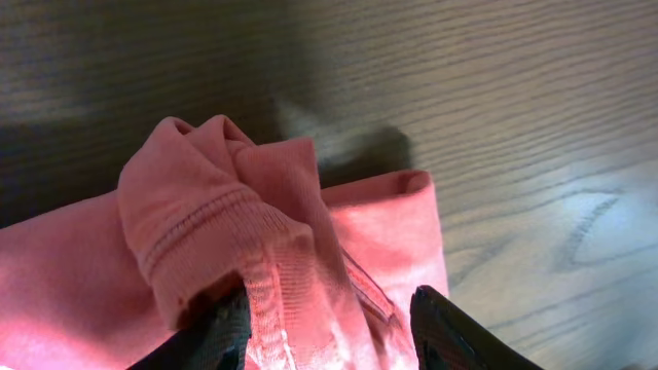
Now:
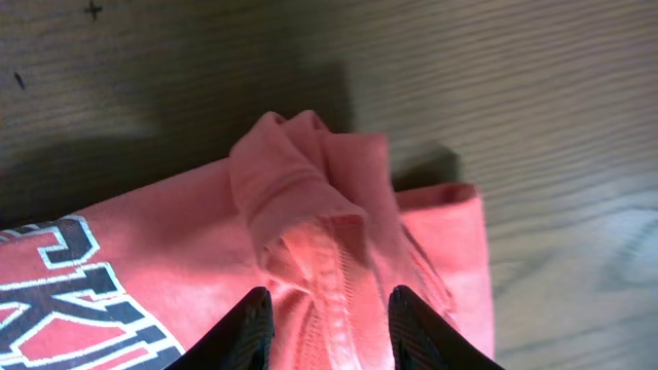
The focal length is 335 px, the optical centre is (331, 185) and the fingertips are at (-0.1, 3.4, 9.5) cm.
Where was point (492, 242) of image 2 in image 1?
[449, 230]
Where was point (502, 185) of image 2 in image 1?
[461, 173]
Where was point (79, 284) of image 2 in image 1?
out of view
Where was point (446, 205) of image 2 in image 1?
[400, 196]
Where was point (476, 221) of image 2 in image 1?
[431, 211]
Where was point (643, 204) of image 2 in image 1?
[594, 187]
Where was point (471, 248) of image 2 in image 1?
[426, 239]
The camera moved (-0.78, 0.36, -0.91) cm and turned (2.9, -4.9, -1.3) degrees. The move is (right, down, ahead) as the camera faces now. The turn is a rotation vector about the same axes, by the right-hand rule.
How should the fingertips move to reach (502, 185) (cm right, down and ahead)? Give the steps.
In image 1: (461, 173)
Lens distortion: small
Without the rotation = (461, 173) rotated by (-2.9, 4.9, 1.3) degrees = (495, 193)
Disparity in y = 193 - 185 = 8 px, too small to triangulate
Depth by eye ~ 17.5 cm
Right of the camera = (x - centre x) * depth / focal length = (502 - 331) * 17.5 / 335 = 8.9 cm
Down from the camera = (y - centre y) * depth / focal length = (185 - 185) * 17.5 / 335 = 0.0 cm
From the fingertips = (right, down, depth) - fingertips = (8.9, 0.0, 17.5) - (-0.1, 3.4, 9.5) = (9.0, -3.4, 8.0) cm
Between the fingers? no
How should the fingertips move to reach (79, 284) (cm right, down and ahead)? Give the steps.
In image 1: out of view, so can't triangulate
Depth by eye ~ 12.6 cm
Right of the camera = (x - centre x) * depth / focal length = (79 - 331) * 12.6 / 335 = -9.5 cm
Down from the camera = (y - centre y) * depth / focal length = (284 - 185) * 12.6 / 335 = 3.7 cm
From the fingertips = (right, down, depth) - fingertips = (-9.5, 3.7, 12.6) - (-0.1, 3.4, 9.5) = (-9.4, 0.3, 3.1) cm
Between the fingers? no
